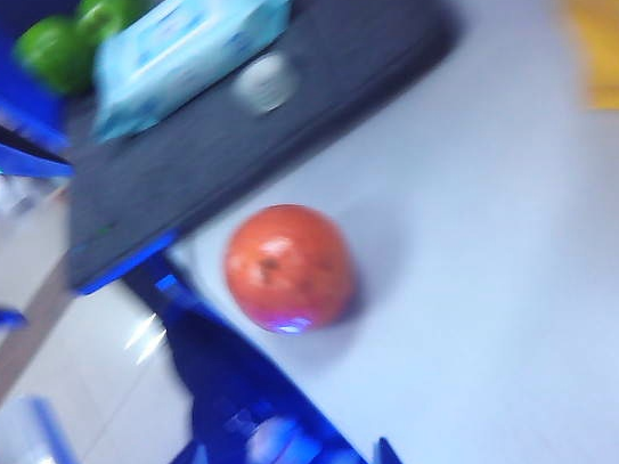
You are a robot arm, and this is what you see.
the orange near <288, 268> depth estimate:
28.3cm
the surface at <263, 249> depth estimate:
28.9cm
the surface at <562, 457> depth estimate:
22.3cm
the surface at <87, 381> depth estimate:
188.7cm
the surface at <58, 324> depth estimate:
216.4cm
